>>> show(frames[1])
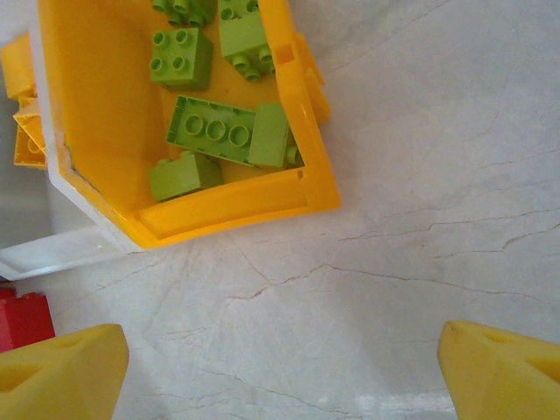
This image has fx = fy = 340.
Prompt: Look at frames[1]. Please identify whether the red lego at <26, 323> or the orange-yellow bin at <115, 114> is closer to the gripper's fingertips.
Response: orange-yellow bin

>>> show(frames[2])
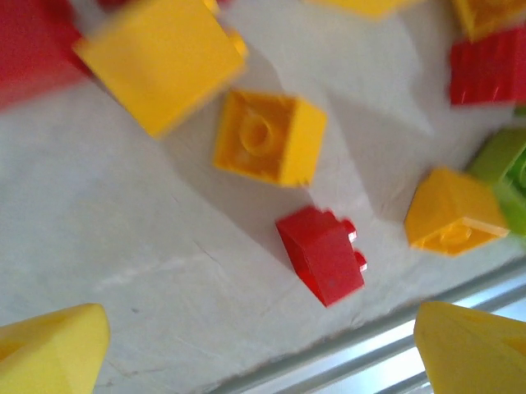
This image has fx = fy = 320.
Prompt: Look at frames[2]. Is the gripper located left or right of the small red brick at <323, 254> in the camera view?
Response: left

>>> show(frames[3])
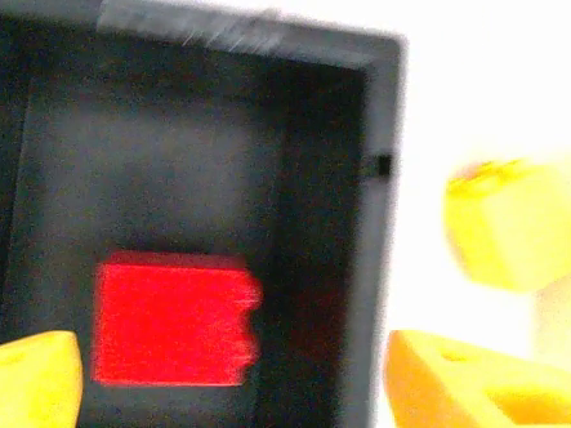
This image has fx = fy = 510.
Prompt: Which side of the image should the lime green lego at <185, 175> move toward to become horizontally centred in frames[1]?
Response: right

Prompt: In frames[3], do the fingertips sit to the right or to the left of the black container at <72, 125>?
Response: right

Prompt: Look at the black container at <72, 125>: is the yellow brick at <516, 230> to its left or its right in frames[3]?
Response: right

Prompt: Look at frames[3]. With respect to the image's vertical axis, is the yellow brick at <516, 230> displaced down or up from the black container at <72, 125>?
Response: down

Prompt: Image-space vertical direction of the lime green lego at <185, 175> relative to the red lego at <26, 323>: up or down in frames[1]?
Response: up

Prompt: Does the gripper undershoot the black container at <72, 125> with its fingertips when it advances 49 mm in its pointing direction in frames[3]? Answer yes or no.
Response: Yes.

